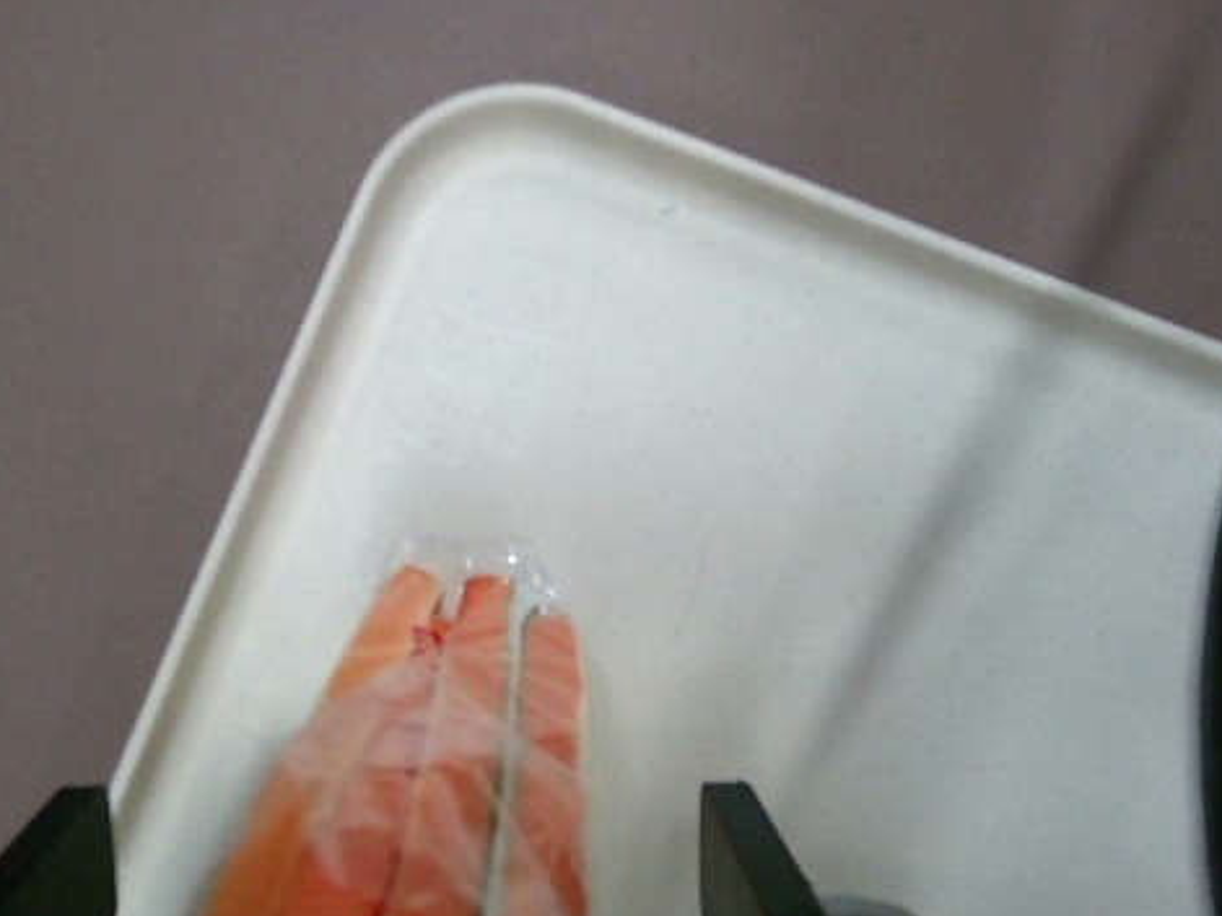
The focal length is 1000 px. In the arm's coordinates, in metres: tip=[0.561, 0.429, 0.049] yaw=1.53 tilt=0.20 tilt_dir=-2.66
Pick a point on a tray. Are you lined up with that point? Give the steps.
Tray: at (854, 478)
Going straight down, the gripper lands at: (415, 793)
Offset right in the image ≈ 0.081 m
Offset up in the image ≈ 0.048 m
Image right, in the arm's axes = (cos(yaw), sin(yaw)) = (cos(1.53), sin(1.53)) = (0.041, 0.999)
Image up, in the arm's axes = (-sin(yaw), cos(yaw)) = (-0.999, 0.041)
Move = offset right * image right + offset up * image up = 0.081 * (0.041, 0.999) + 0.048 * (-0.999, 0.041) = (-0.045, 0.083) m
New position = tip + move = (0.561, 0.429) + (-0.045, 0.083) = (0.516, 0.512) m
Length of the move = sqrt((-0.045)^2 + 0.083^2) = 0.094 m
Lined up (within 0.02 m)? 0.094 >= 0.02, so no
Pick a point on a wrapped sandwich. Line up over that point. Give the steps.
Wrapped sandwich: at (442, 867)
Going straight down, the gripper lands at: (415, 793)
Offset right in the image ≈ 0.005 m
Offset up in the image ≈ -0.009 m
Image right, in the arm's axes = (cos(yaw), sin(yaw)) = (cos(1.53), sin(1.53)) = (0.041, 0.999)
Image up, in the arm's axes = (-sin(yaw), cos(yaw)) = (-0.999, 0.041)
Move = offset right * image right + offset up * image up = 0.005 * (0.041, 0.999) + (-0.009) * (-0.999, 0.041) = (0.009, 0.005) m
New position = tip + move = (0.561, 0.429) + (0.009, 0.005) = (0.570, 0.434) m
Length of the move = sqrt(0.009^2 + 0.005^2) = 0.010 m
Already lined up (within 0.02 m)? 0.010 < 0.02, so yes
